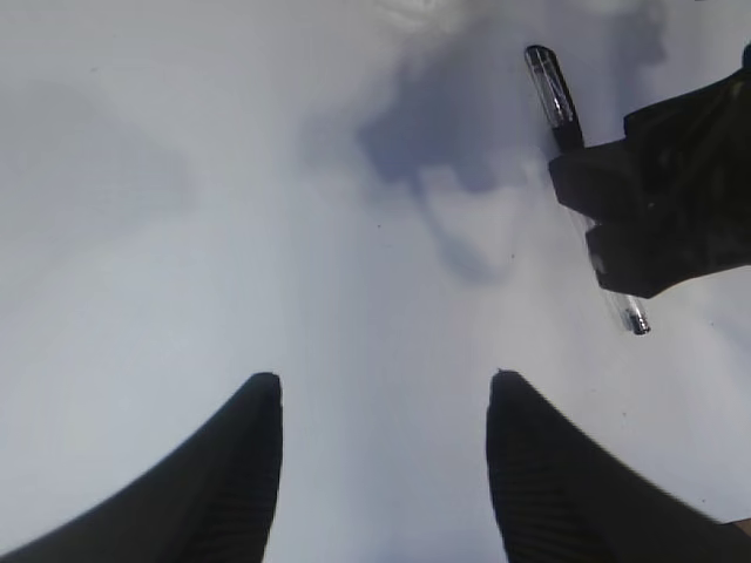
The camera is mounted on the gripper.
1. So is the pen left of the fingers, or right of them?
right
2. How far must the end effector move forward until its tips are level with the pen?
roughly 181 millimetres
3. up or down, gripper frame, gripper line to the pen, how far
up: 62 millimetres
